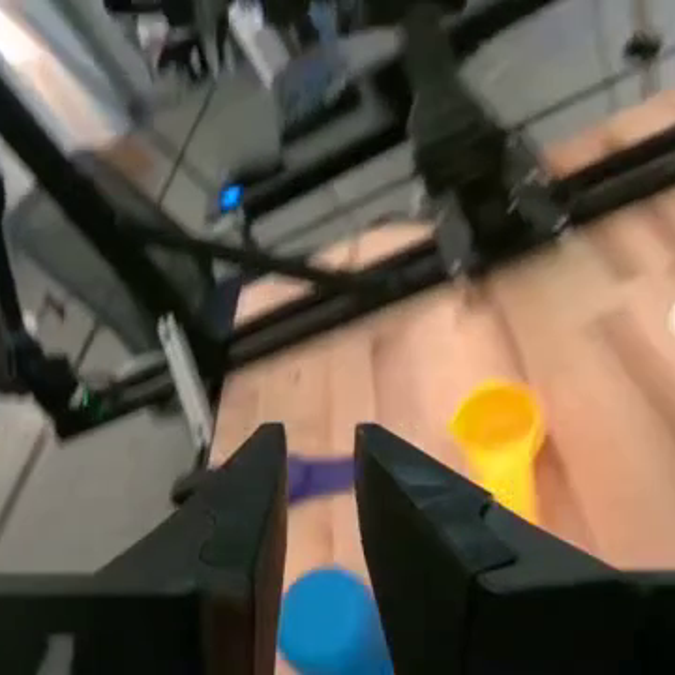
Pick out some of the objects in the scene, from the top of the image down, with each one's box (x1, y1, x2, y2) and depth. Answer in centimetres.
yellow plastic scoop: [450, 381, 546, 523], 45.9 cm
blue round lid: [278, 568, 388, 675], 37.6 cm

